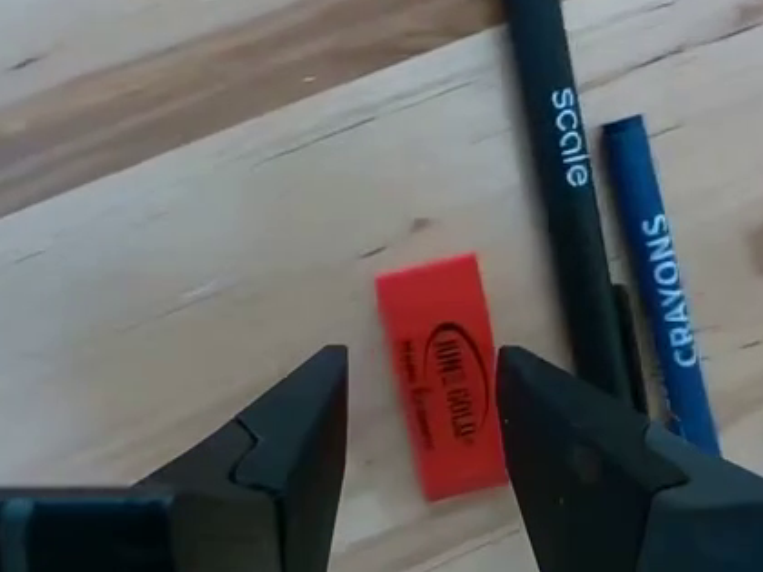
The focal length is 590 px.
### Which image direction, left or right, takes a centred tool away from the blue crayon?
Left

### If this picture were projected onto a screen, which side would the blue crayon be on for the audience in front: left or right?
Right

